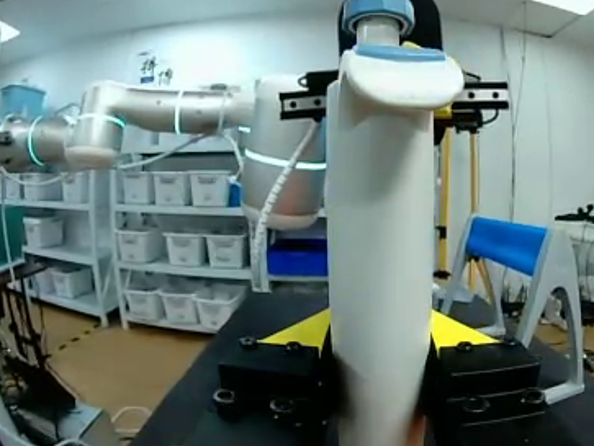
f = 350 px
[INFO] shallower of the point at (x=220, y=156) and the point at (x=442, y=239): point at (x=442, y=239)
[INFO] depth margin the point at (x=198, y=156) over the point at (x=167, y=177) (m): 0.4
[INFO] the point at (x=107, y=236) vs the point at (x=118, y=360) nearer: point at (x=118, y=360)
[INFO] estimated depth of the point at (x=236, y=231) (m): 2.7
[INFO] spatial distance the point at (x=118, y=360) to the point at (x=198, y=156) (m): 1.7
